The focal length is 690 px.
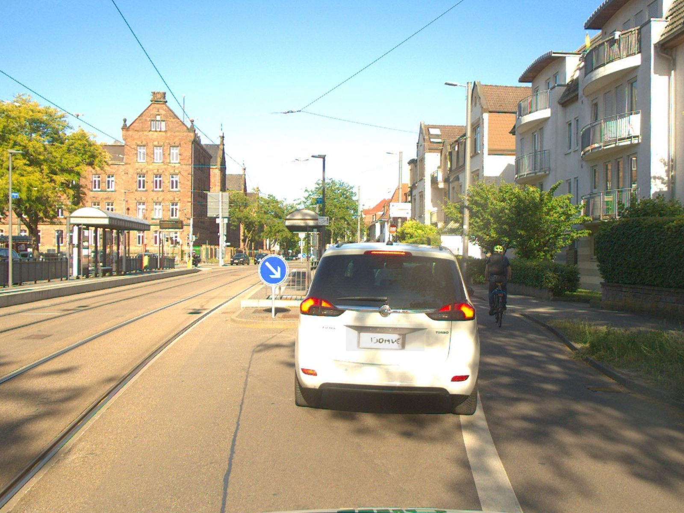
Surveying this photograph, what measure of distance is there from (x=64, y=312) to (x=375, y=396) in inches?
525

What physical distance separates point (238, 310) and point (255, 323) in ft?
12.5

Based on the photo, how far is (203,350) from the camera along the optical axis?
431 inches

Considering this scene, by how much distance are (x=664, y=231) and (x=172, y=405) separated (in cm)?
1286

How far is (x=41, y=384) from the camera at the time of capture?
26.7 feet

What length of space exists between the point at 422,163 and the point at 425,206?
451 cm

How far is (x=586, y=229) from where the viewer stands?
91.1 ft

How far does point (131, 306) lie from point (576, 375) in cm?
1406

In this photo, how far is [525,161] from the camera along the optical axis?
3682cm

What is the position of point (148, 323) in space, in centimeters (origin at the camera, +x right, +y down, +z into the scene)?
(-418, 139, 1501)

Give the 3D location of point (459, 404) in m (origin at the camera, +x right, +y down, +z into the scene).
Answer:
(1.13, 1.36, 6.64)

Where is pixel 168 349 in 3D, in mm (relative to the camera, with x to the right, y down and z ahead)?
(-2772, 1414, 11121)

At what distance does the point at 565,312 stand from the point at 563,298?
18.6 ft

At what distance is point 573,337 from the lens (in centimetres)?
1290

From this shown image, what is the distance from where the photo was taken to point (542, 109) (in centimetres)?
3854

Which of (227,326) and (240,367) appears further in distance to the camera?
(227,326)

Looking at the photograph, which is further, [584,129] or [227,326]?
[584,129]

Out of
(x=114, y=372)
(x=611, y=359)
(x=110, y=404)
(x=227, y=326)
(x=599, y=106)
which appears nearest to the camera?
(x=110, y=404)

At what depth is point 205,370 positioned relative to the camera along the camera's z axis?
9130 millimetres

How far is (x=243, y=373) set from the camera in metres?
8.88

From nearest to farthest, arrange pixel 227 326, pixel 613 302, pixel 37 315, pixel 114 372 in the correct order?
pixel 114 372 < pixel 227 326 < pixel 37 315 < pixel 613 302

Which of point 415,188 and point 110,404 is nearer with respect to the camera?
point 110,404

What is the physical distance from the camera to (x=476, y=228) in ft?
114
